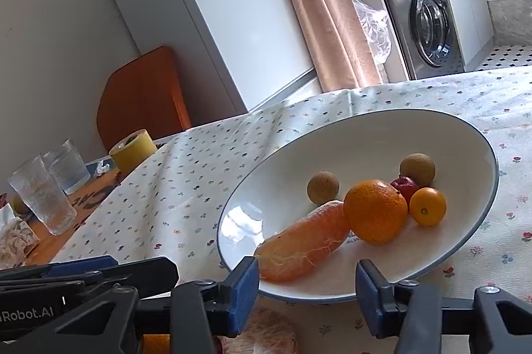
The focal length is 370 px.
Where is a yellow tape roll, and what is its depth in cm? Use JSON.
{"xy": [132, 150], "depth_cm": 58.0}
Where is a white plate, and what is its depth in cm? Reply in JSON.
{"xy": [454, 137], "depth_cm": 26.8}
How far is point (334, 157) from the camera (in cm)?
33.4
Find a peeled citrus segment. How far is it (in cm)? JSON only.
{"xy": [305, 244], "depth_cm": 23.4}
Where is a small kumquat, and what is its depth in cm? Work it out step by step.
Position in the image: (428, 205)
Opposite edges: (414, 221), (441, 194)
Size in pixels = sqrt((441 - 414)**2 + (221 - 194)**2) = 38 px
True size ~ 2.5 cm
Depth = focal length * true size / size in pixels = 370 * 2.5 / 38 = 24.3 cm
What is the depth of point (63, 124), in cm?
117.8
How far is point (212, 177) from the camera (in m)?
0.45
